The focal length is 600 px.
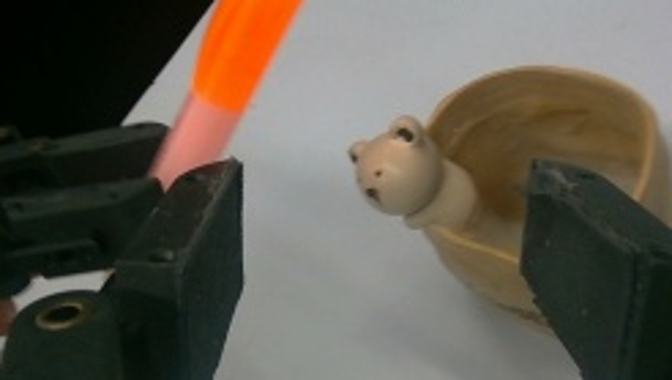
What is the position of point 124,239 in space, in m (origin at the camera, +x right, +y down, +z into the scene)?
(-0.057, 0.013, 0.159)

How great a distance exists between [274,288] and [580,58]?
190mm

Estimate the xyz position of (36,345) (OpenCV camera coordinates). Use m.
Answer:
(-0.033, 0.017, 0.066)

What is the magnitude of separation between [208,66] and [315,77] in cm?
24.6

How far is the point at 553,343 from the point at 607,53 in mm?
136

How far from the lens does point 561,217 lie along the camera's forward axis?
2.98 inches

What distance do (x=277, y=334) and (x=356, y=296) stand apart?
4.7 centimetres

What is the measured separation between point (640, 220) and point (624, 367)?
0.055 feet

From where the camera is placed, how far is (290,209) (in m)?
0.339

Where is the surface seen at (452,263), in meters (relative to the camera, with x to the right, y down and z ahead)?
(0.038, 0.024, 0.197)

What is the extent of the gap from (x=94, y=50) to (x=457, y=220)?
0.990m

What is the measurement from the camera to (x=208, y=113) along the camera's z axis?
15.2 cm

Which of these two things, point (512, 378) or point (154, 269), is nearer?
point (154, 269)

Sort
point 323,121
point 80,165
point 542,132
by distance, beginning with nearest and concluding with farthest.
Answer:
point 80,165, point 542,132, point 323,121

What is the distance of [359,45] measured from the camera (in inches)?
14.96

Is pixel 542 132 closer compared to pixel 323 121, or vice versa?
pixel 542 132

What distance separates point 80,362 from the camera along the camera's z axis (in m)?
0.063

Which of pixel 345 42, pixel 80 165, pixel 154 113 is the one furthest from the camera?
pixel 154 113

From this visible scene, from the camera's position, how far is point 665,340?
0.211 ft

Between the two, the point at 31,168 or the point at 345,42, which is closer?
the point at 31,168

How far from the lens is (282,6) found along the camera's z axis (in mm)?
141

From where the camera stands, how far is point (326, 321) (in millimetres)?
285

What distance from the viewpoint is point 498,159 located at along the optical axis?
22.4cm
